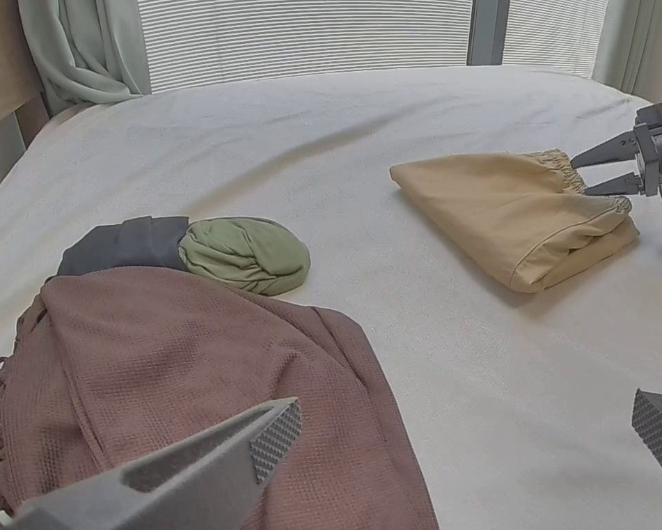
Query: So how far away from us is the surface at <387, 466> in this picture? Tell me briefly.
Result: The camera is 219 mm from the surface at <387, 466>.
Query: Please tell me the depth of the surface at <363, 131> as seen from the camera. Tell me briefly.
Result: Approximately 641 mm.
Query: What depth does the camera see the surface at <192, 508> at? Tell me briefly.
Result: The depth is 67 mm.
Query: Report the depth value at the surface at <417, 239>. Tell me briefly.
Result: 395 mm or so.
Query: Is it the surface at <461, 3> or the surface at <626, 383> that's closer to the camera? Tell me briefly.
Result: It's the surface at <626, 383>.
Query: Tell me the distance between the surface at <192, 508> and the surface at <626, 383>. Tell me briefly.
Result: Around 309 mm, point to point.
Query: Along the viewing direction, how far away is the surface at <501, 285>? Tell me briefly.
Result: It's 328 mm away.
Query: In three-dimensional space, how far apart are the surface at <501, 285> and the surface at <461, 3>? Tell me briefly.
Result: ~1424 mm
